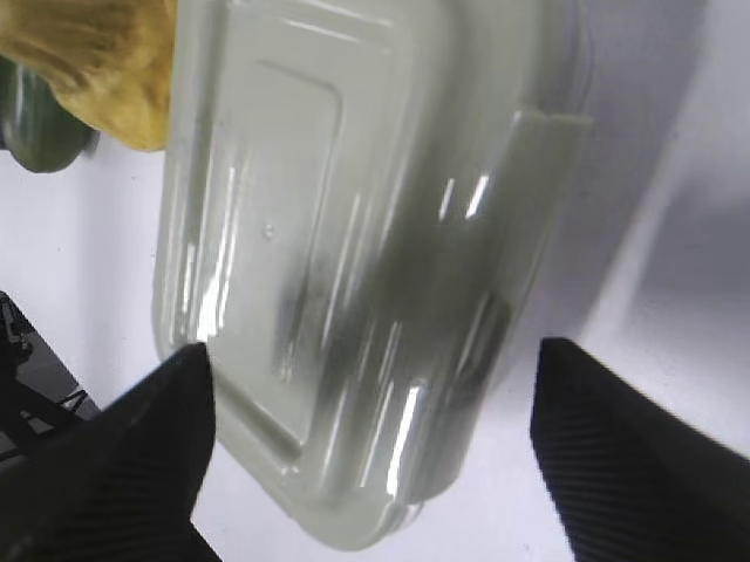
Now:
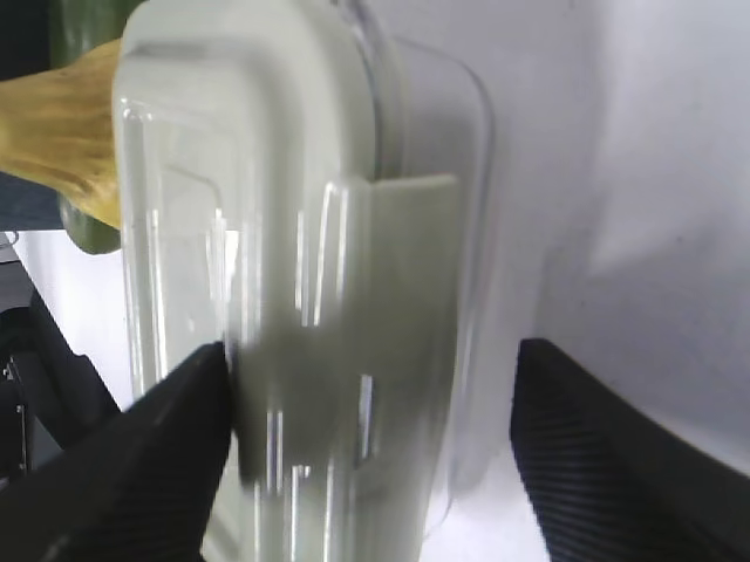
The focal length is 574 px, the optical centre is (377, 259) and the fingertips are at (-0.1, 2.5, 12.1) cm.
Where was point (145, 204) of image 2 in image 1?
[216, 98]
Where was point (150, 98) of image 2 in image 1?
out of view
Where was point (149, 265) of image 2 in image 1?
[209, 164]
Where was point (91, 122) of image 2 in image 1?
[100, 9]
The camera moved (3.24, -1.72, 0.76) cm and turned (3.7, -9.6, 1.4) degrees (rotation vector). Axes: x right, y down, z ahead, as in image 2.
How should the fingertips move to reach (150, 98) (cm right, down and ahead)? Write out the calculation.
Same point in image 1: out of view, so can't triangulate
Depth ≈ 11.3 cm
Right of the camera = (x - centre x) × depth / focal length = (150 - 377) × 11.3 / 574 = -4.5 cm
Down from the camera = (y - centre y) × depth / focal length = (98 - 259) × 11.3 / 574 = -3.2 cm
From the fingertips = (right, down, depth) - fingertips = (-4.5, -3.2, 11.3) - (-0.1, 2.5, 12.1) = (-4.4, -5.7, -0.8) cm
Between the fingers? no
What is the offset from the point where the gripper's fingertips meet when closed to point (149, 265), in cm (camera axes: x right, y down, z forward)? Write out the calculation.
Same point in image 1: (209, 164)
Lens distortion: small
Corrected for the turn = (209, 164) rotated by (-3.7, 9.6, -1.4) degrees = (309, 207)
Disparity in x = 309 - 149 = 160 px
Pixels from centre = 309 - 377 = -68 px
Depth = (focal length × move right - pixels from centre × move ahead) / disparity = (574 × 3.24 - (-68) × 0.76) / 160 = (1859.76 - (-51.68)) / 160 = 1911.44 / 160 = 11.9 cm
Right of the camera = (x - centre x) × depth / focal length = (149 - 377) × 11.9 / 574 = -4.7 cm
Down from the camera = (y - centre y) × depth / focal length = (265 - 259) × 11.9 / 574 = 0.1 cm
From the fingertips = (right, down, depth) - fingertips = (-4.7, 0.1, 11.9) - (-0.1, 2.5, 12.1) = (-4.6, -2.4, -0.2) cm
Between the fingers? no
